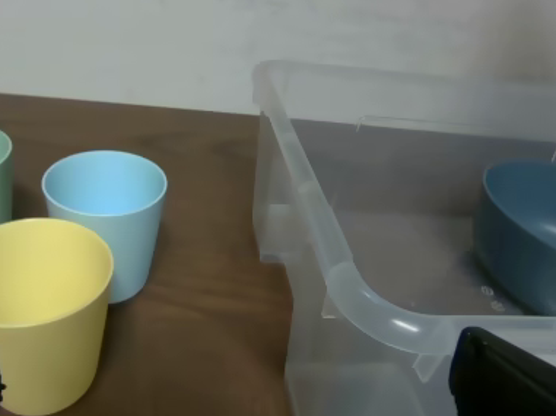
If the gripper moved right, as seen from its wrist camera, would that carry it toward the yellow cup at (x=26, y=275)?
No
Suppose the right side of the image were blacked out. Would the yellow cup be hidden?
No
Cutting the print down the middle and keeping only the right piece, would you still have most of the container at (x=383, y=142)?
Yes
